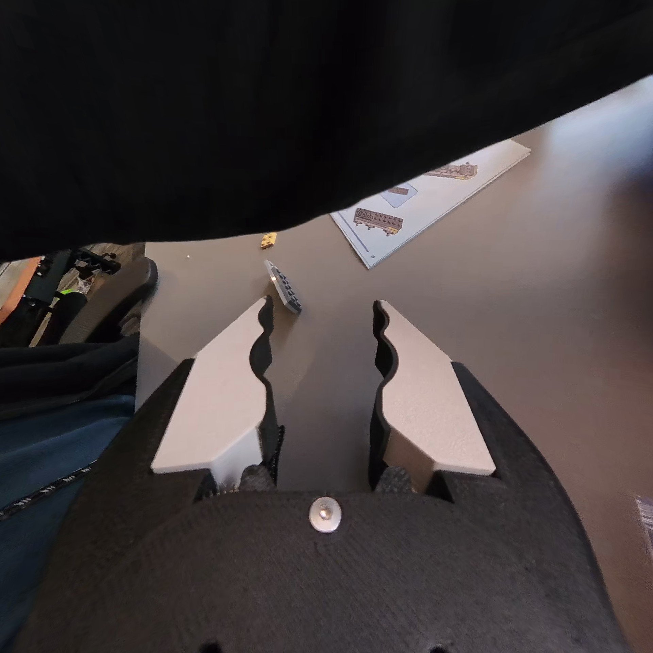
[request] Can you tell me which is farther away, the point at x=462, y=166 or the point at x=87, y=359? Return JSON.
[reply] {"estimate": "point at x=87, y=359"}
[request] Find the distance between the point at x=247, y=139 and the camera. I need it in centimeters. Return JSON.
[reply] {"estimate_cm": 8.6}
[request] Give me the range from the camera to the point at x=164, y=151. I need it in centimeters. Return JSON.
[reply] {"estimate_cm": 9.2}
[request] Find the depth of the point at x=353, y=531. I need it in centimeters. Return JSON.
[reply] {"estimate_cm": 4.8}
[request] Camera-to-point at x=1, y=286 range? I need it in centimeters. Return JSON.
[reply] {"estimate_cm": 137.8}
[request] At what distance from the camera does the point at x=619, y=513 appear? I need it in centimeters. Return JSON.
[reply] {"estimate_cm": 9.9}
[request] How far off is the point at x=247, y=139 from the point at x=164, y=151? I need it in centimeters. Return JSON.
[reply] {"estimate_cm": 3.1}
